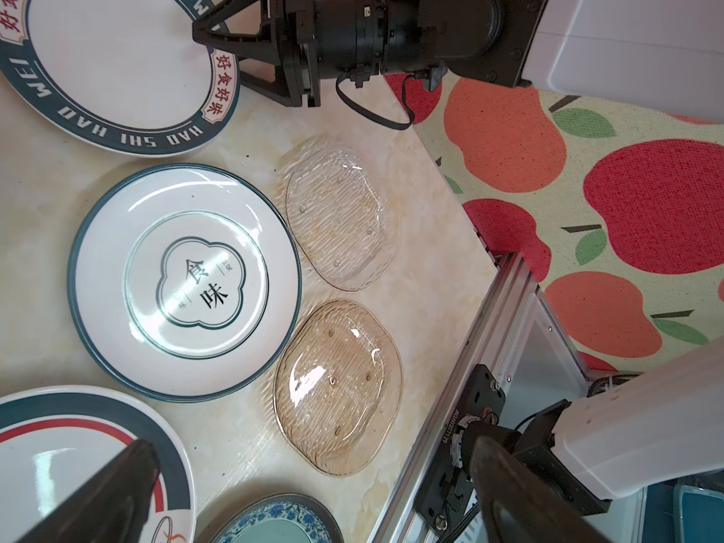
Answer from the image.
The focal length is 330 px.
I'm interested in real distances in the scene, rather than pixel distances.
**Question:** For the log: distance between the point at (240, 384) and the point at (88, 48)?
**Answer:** 0.282 metres

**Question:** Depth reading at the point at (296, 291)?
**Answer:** 0.304 metres

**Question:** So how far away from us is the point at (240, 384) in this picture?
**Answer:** 0.259 metres

